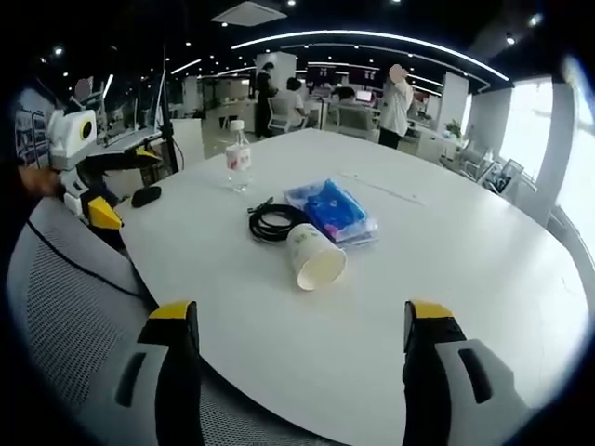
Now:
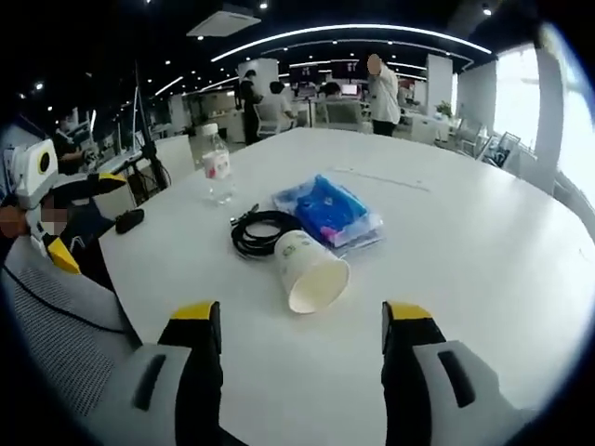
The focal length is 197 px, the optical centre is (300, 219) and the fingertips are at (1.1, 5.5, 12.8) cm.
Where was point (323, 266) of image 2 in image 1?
[326, 254]
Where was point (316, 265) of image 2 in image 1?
[321, 252]
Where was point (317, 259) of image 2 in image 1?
[323, 248]
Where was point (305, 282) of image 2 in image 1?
[311, 265]
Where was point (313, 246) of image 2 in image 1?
[320, 238]
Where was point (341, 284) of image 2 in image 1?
[338, 271]
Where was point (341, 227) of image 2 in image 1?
[342, 226]
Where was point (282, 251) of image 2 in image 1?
[295, 238]
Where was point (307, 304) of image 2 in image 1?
[310, 283]
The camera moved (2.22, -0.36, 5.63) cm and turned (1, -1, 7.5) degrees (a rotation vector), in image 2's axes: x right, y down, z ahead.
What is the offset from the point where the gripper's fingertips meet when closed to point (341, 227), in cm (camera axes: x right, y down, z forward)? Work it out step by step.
Match in image 1: (342, 226)
Lens distortion: small
Without the rotation = (342, 226) rotated by (-1, 1, -7.5) degrees = (346, 224)
Disparity in x = 346 - 341 = 5 px, too small to triangulate
Depth by eye ≈ 27.7 cm
Right of the camera = (x - centre x) * depth / focal length = (341 - 300) * 27.7 / 197 = 5.8 cm
Down from the camera = (y - centre y) * depth / focal length = (227 - 219) * 27.7 / 197 = 1.1 cm
Offset = (right, down, depth) - fingertips = (5.8, 1.1, 27.7) - (1.1, 5.5, 12.8) = (4.7, -4.4, 14.9) cm
Between the fingers? no
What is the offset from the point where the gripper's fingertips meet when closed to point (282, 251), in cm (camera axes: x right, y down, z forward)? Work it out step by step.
Match in image 1: (295, 238)
Lens distortion: small
Without the rotation = (295, 238) rotated by (-1, 1, -7.5) degrees = (301, 242)
Disparity in x = 301 - 282 = 19 px
Pixels from centre = 301 - 300 = 1 px
Depth = (focal length * move right - pixels from centre * move ahead) / disparity = (197 * 2.22 - 1 * 5.63) / 19 = (437.34 - 5.63) / 19 = 431.71 / 19 = 22.7 cm
Right of the camera = (x - centre x) * depth / focal length = (282 - 300) * 22.7 / 197 = -2.1 cm
Down from the camera = (y - centre y) * depth / focal length = (251 - 219) * 22.7 / 197 = 3.7 cm
Offset = (right, down, depth) - fingertips = (-2.1, 3.7, 22.7) - (1.1, 5.5, 12.8) = (-3.2, -1.8, 9.9) cm
Between the fingers? no
